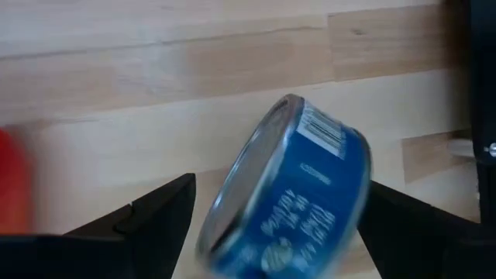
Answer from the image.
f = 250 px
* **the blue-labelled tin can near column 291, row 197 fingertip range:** 3.4 cm
